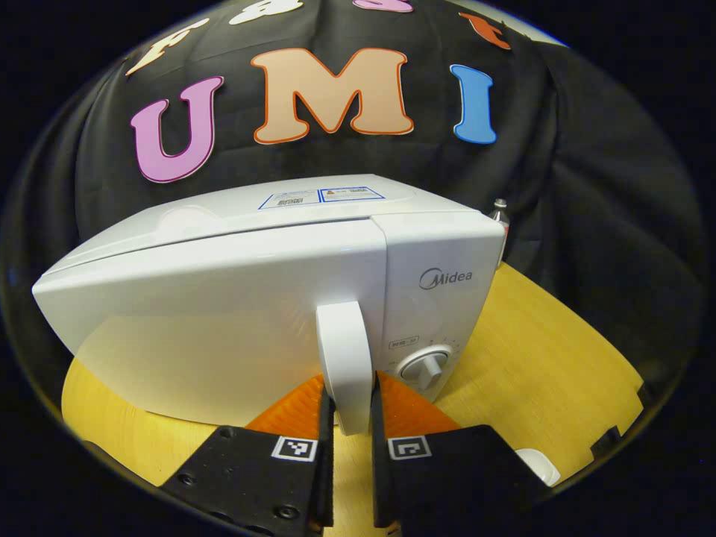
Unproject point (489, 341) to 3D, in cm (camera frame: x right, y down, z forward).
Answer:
(21.0, 13.1, 32.2)

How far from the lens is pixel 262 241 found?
93 millimetres

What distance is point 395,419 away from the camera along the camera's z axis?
3.23 inches

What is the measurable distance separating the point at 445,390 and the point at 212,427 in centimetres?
29.2

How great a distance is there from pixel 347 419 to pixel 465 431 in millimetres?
74

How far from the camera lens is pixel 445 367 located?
16.0 cm

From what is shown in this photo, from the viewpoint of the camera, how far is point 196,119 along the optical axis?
34.2cm

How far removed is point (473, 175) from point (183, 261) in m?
0.64

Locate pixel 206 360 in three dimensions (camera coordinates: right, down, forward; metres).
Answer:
(-0.089, 0.062, 0.110)

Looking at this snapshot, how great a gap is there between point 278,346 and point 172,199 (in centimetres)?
57.4

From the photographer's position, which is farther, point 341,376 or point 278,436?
point 341,376

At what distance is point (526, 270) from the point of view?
74.4cm

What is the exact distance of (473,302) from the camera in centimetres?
12.7

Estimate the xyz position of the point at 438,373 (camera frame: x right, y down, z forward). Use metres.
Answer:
(0.052, 0.076, 0.133)

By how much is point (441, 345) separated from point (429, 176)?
50.5 centimetres

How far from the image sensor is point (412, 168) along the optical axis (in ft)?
1.65

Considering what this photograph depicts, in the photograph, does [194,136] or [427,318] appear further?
[194,136]

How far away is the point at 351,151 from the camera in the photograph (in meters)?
0.46

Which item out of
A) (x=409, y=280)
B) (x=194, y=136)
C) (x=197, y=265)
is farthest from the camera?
(x=194, y=136)

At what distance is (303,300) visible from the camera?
101mm

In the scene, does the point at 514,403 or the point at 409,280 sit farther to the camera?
the point at 514,403

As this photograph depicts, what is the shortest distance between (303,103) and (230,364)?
20.85 inches

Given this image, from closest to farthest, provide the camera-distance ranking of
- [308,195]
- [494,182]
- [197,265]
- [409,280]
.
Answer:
[197,265], [409,280], [308,195], [494,182]
